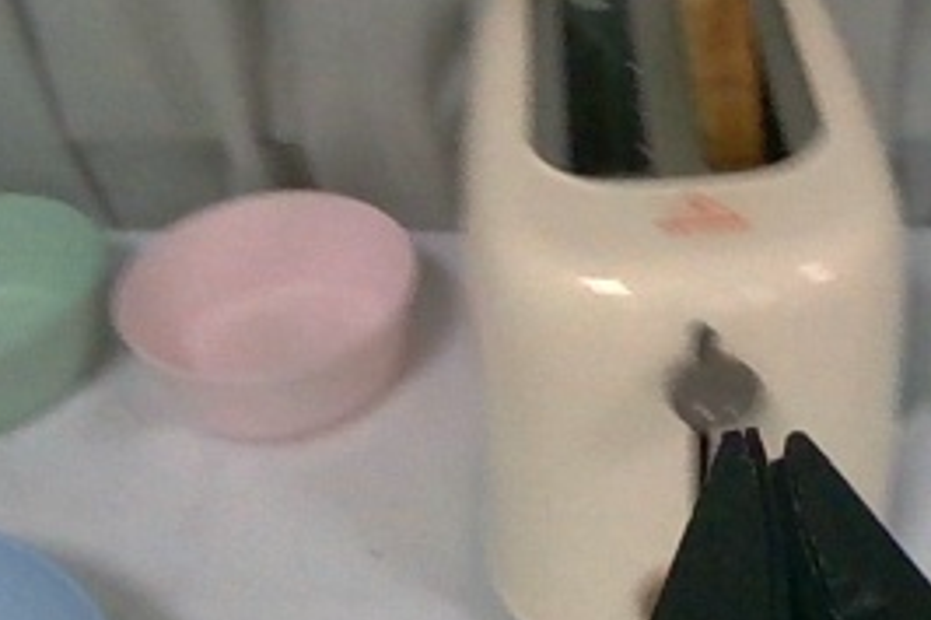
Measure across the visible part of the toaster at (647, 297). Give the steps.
True size ≈ 12.2 cm
Opposite edges: (469, 309), (906, 280)
Size in the image = sqrt((906 - 469)^2 + (309 - 280)^2) = 438 px
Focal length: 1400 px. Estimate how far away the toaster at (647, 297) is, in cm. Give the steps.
Depth = focal length * true size / size in the image = 1400 * 12.2 / 438 = 39.0 cm
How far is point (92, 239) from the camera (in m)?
0.584
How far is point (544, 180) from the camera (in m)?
0.406
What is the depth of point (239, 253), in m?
0.599
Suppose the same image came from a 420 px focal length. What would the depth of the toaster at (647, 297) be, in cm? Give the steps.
Depth = focal length * true size / size in the image = 420 * 12.2 / 438 = 11.7 cm
